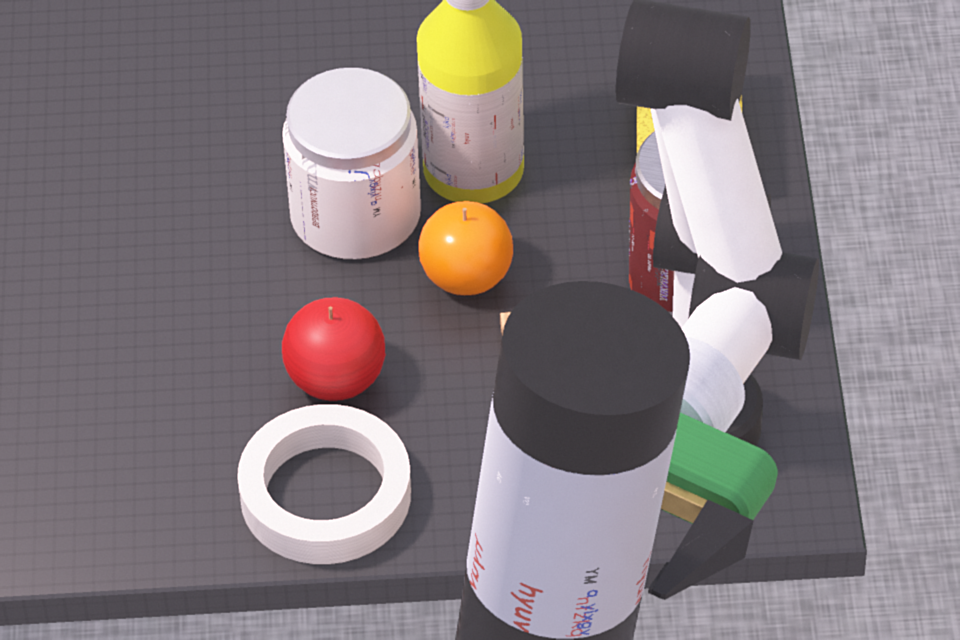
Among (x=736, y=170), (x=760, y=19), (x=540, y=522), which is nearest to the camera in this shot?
(x=540, y=522)

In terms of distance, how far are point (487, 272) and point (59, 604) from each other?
1.160 feet

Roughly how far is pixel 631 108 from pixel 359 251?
0.230 meters

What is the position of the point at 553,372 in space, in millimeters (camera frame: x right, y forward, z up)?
(34, 1679, -24)

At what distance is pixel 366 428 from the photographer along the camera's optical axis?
7.581 ft

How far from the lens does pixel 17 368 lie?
2.379 m

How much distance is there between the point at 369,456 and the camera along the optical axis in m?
2.321

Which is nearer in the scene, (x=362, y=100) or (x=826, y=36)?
(x=362, y=100)

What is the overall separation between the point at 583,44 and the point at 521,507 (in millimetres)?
884

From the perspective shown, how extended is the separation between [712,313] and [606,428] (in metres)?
0.261

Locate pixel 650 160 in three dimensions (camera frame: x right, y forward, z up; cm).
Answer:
(10.8, 232.3, 10.1)

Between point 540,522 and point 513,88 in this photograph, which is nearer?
point 540,522

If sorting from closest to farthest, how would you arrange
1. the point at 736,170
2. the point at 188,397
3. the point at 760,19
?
the point at 736,170 → the point at 188,397 → the point at 760,19

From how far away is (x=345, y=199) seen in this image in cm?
238.0

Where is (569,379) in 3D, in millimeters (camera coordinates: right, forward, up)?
(41, 1677, -27)

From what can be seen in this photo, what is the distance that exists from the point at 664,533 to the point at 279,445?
0.249 metres

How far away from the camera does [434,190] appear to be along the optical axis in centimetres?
247.0

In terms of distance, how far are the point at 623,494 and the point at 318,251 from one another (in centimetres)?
76.4

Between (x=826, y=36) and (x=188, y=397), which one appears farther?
(x=826, y=36)

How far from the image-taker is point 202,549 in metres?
2.283

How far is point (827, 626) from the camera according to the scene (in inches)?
131.98

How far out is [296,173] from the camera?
2386mm

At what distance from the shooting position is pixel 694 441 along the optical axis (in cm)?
185.2
